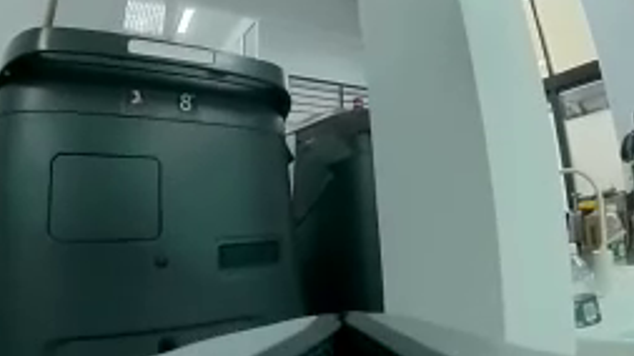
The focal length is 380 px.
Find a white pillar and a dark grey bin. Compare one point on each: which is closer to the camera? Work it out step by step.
White pillar: pixel (434, 48), depth ≈ 55.3 cm
Dark grey bin: pixel (131, 226), depth ≈ 48.6 cm
Compare the depths: 48.6 < 55.3
Answer: dark grey bin
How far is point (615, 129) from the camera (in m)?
4.44
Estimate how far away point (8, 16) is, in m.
0.84
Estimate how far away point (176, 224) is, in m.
0.52
